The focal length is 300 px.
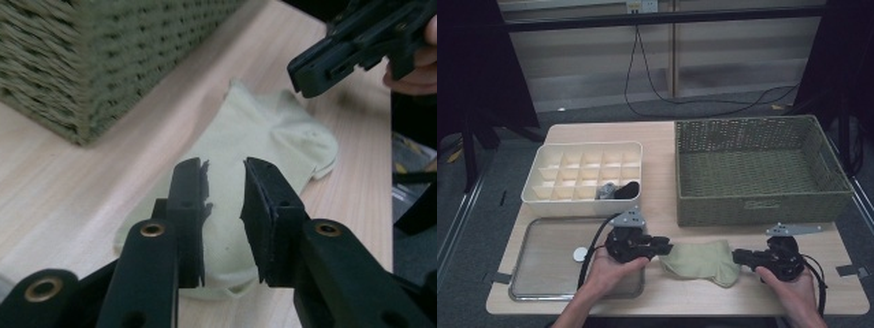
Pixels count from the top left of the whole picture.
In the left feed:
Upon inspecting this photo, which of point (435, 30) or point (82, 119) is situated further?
point (435, 30)

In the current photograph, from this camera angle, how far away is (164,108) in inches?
8.44

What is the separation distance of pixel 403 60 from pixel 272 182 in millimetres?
179

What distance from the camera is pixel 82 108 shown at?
0.483ft

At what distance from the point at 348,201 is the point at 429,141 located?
138.0 cm

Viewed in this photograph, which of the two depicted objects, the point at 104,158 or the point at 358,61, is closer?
the point at 104,158

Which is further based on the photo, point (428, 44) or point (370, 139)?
point (370, 139)

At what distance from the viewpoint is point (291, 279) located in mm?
80

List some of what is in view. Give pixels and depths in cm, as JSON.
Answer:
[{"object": "sock", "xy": [261, 128], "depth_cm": 22.9}]

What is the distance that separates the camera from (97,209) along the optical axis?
0.15 metres

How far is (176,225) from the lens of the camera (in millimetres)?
75

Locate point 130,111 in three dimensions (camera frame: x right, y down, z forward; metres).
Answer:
(-0.061, -0.036, 0.201)

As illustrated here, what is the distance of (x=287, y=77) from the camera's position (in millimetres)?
300

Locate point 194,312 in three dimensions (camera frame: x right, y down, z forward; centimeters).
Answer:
(-1.2, 7.0, 13.8)

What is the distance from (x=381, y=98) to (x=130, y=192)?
0.979 feet

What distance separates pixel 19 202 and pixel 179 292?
0.09 meters

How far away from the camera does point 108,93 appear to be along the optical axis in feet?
0.54

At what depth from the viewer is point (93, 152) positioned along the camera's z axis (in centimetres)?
17.2
